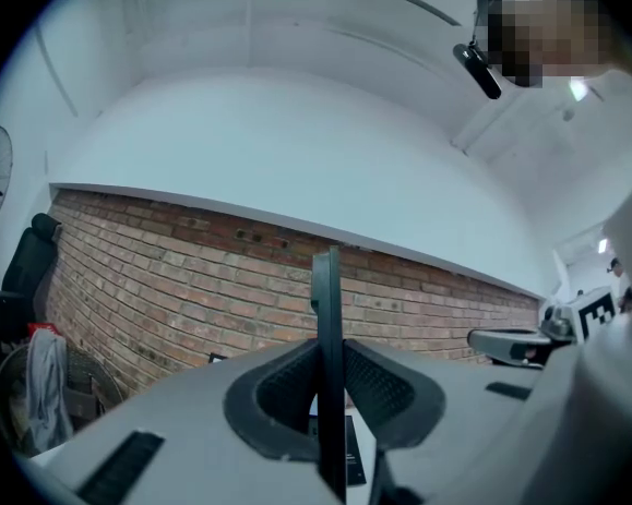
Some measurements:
Please compute the straight-line distance between the red brick wall located at (197, 280) and point (361, 139). Measure in mm. No need to be exact. My estimate is 1099 mm.
how far away is point (374, 131) from the camera in this shot
Measure in mm. No need to be exact. About 900 mm from the camera.
